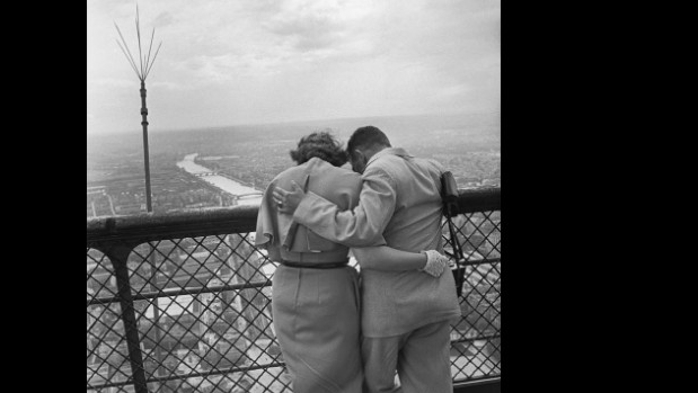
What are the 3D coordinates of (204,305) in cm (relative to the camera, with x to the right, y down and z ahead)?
(-55, 41, 192)

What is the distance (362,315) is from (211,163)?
0.76m

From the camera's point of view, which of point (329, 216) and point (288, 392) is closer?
point (329, 216)

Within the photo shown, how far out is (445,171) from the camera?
1.80 meters

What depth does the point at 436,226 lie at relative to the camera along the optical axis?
5.83ft

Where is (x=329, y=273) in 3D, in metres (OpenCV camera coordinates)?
(-0.06, 0.25, 1.69)

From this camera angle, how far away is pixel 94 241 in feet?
5.79

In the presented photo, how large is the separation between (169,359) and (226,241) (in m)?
0.53

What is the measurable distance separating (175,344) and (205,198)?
23.0 inches

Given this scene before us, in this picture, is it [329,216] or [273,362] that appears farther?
[273,362]

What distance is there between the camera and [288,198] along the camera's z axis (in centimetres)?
161

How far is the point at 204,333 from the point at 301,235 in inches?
25.4

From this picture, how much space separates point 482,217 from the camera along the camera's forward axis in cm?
222

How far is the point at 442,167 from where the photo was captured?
182 centimetres

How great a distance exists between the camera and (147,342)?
191 cm

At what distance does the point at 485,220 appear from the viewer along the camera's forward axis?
2218mm

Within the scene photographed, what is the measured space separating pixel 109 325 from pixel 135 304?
13 cm

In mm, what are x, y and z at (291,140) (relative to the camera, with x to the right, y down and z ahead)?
(-199, -192, 1798)

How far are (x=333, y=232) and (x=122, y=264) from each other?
0.82m

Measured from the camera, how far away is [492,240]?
226 centimetres
